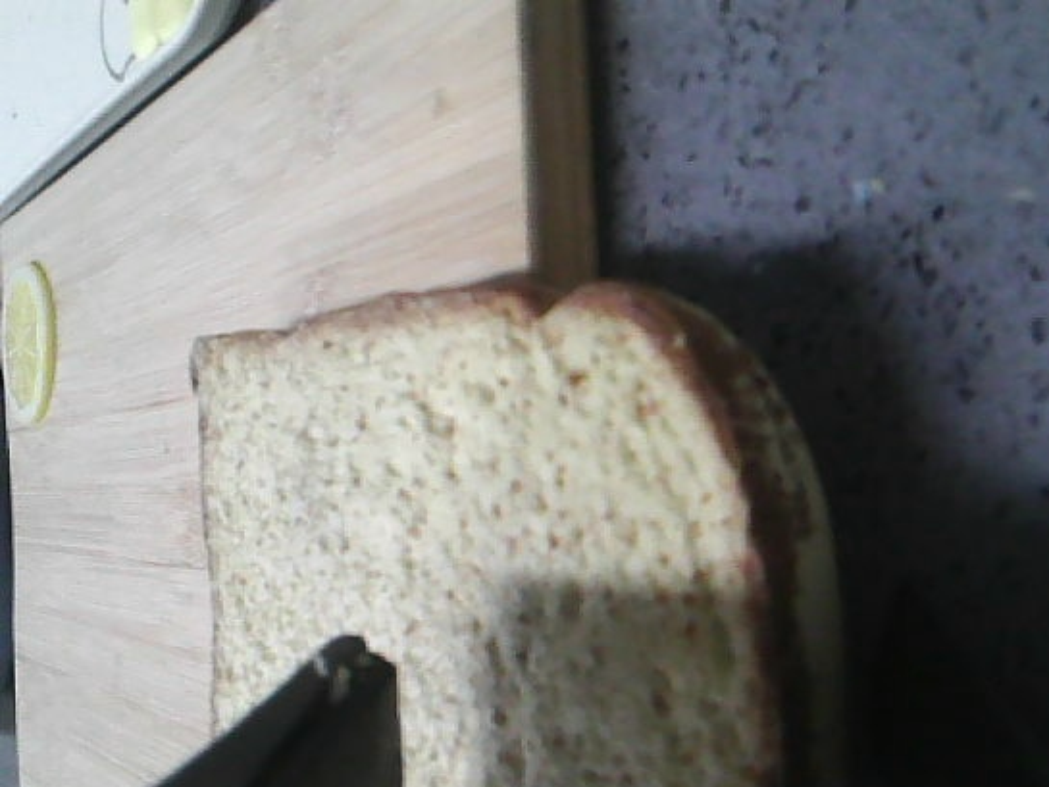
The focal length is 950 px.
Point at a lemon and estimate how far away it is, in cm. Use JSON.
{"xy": [27, 299], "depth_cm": 34.5}
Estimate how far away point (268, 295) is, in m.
0.222
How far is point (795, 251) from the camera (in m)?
0.140
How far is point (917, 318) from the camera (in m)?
0.127
